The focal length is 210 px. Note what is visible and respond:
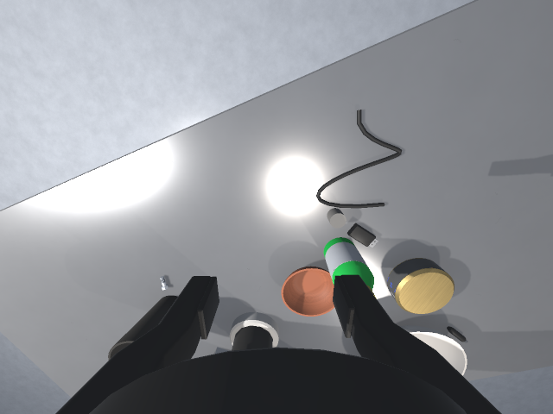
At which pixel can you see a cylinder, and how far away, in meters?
[336,217], 0.287 meters

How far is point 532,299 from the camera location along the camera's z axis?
34.5 centimetres

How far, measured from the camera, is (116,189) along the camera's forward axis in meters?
0.31

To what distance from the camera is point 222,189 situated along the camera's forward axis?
302 mm

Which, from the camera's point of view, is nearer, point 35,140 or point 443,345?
point 443,345

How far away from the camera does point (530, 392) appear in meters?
1.52

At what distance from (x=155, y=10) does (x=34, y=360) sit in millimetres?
1211

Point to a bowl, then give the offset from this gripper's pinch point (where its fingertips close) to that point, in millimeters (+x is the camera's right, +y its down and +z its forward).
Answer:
(308,291), offset (56, 107, 255)

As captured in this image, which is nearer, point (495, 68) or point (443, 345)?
point (495, 68)

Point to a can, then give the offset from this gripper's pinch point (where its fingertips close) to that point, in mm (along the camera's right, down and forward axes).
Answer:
[420,285], offset (211, 77, 205)

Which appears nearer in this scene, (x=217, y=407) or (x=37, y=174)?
(x=217, y=407)

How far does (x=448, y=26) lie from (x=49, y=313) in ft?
2.52

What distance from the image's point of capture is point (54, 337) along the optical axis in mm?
422

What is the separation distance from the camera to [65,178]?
1.11m

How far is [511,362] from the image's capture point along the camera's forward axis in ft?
1.30

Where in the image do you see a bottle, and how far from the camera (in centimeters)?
(346, 260), 26.3 centimeters

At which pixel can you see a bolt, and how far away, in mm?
(163,283), 355 mm

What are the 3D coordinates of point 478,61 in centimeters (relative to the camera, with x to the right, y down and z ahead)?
(23.3, -16.8, 23.9)

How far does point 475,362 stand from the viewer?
399 mm

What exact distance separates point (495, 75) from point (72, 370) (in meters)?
0.90

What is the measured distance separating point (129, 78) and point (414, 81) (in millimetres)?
1163

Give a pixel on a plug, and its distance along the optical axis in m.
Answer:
(362, 235), 0.307 m

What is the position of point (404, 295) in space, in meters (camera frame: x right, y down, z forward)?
(0.192, 0.133, 0.310)
